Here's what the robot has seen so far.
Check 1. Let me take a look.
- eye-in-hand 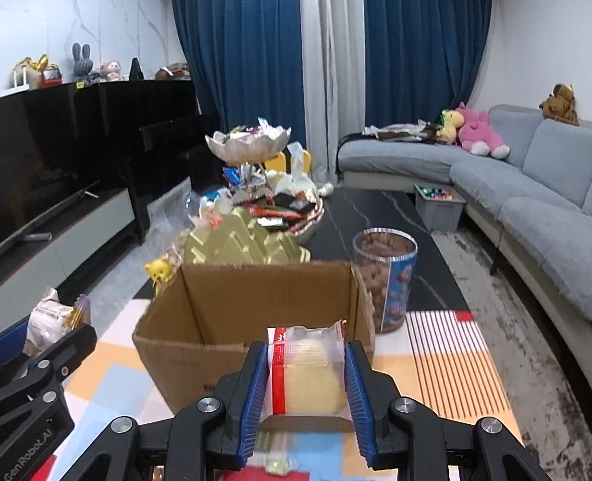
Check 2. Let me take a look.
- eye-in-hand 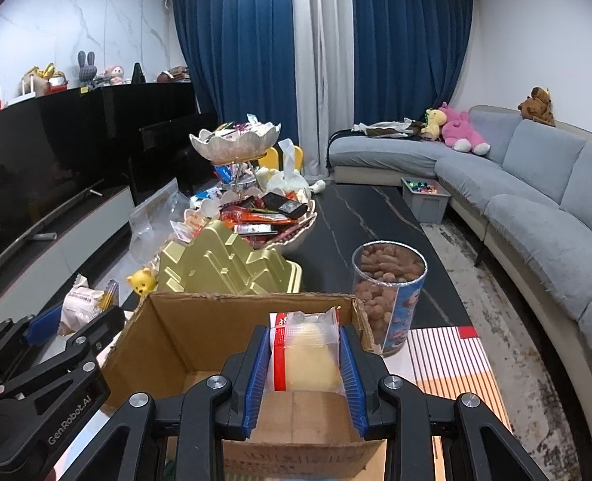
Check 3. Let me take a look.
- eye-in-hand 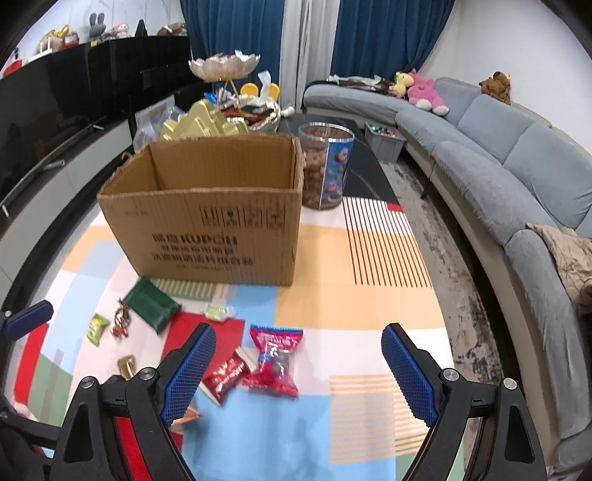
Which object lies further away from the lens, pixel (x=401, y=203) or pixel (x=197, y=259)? pixel (x=401, y=203)
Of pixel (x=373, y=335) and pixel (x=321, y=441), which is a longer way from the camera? pixel (x=373, y=335)
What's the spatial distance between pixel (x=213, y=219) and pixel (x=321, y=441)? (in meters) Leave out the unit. 0.250
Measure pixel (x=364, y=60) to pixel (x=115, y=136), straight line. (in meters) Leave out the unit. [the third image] 2.441
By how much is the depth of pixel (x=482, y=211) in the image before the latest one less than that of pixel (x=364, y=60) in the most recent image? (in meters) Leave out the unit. 0.904
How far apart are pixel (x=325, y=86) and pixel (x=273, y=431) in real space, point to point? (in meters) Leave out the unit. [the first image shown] 2.637
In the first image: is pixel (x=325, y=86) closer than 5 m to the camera yes
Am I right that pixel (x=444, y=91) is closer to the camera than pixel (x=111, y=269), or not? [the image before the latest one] no
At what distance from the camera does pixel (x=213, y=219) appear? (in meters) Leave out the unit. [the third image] 0.222
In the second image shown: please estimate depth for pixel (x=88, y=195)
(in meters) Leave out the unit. 1.344
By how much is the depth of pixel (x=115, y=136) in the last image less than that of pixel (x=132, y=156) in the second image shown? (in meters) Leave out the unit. 0.264
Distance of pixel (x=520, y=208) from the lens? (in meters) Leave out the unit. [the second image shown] 0.772
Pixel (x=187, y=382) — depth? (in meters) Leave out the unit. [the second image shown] 0.308
